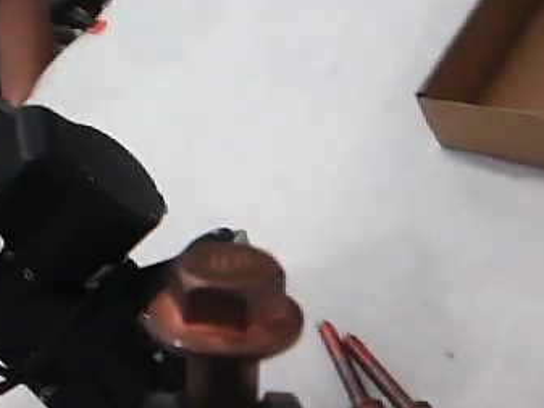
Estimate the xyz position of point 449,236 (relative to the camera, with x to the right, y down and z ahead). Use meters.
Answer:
(0.106, 0.019, 0.487)

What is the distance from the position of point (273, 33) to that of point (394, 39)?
118 millimetres

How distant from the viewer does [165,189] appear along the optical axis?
622 mm

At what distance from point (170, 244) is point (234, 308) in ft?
1.628

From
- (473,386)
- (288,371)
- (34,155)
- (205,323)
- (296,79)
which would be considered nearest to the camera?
(205,323)

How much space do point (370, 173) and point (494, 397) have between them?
180 mm

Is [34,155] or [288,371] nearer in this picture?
[34,155]

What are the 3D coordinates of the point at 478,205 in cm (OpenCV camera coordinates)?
(12.5, 0.1, 49.1)

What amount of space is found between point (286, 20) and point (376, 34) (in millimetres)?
96

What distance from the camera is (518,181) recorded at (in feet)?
1.609

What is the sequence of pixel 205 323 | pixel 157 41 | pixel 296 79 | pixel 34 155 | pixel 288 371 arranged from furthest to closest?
pixel 157 41 > pixel 296 79 > pixel 288 371 > pixel 34 155 > pixel 205 323

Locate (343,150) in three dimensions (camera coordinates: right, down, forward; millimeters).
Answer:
(50, -38, 566)

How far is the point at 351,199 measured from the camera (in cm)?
53.6

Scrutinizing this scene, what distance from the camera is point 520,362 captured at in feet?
1.387

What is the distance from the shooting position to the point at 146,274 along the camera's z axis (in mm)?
325

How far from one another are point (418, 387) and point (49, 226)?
235 millimetres

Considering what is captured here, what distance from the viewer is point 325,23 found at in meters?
0.661

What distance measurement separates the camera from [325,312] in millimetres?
491

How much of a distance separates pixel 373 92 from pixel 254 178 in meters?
0.107

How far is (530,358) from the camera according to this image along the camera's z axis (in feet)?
1.383

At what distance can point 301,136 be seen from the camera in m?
0.594

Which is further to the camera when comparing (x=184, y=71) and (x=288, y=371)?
(x=184, y=71)

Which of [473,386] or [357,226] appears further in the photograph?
[357,226]
